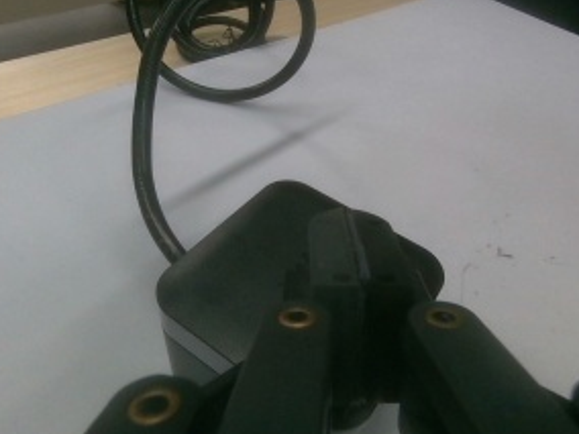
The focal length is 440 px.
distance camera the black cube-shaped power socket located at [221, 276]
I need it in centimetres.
Approximately 11.1 cm.
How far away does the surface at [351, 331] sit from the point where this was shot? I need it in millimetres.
Depth: 74 mm.
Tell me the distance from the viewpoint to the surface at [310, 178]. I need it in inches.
The camera is 9.0 in from the surface at [310, 178].
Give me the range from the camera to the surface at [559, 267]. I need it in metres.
I'd say 0.203 m.
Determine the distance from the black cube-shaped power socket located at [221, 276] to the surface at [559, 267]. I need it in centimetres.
Approximately 17.1 cm.
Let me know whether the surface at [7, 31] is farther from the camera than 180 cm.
no
